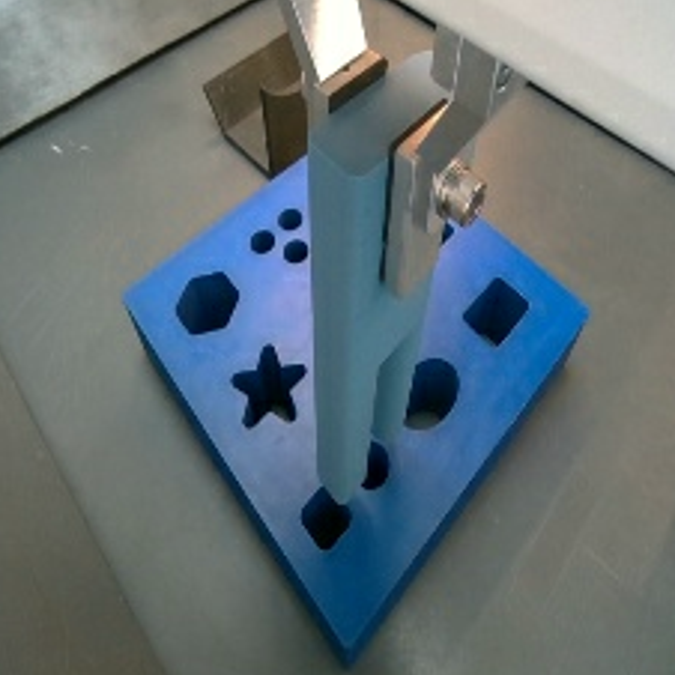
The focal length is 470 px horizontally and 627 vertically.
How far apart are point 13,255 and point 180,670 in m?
0.312

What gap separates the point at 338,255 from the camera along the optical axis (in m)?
0.129

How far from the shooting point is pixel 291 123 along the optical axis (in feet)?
1.409

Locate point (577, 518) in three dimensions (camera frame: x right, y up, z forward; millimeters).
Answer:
(156, -88, 298)

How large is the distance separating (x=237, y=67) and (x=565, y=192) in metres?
0.340

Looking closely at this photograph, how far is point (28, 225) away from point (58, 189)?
39 millimetres

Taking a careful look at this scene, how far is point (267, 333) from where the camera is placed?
0.307 metres

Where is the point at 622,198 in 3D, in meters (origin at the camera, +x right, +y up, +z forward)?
(0.273, 0.100, 0.437)

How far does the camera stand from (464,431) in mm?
272

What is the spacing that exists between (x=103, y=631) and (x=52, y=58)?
17.80 inches

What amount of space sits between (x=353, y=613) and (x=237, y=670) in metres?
0.082

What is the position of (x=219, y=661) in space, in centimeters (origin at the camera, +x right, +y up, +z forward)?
(-6.6, -13.7, 26.4)

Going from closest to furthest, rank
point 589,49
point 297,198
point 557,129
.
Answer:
point 589,49, point 297,198, point 557,129

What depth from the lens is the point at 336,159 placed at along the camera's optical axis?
11.2 centimetres

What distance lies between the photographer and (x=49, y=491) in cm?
29.4

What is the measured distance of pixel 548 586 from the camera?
0.917ft

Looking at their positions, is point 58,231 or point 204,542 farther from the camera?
point 58,231

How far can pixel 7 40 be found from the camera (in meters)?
0.470

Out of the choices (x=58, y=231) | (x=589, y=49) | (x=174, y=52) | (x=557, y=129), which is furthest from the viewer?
(x=174, y=52)

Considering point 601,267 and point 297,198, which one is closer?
point 297,198

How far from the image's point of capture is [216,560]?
0.290 meters

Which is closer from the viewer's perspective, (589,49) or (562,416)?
(589,49)

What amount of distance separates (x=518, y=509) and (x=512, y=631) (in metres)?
0.057
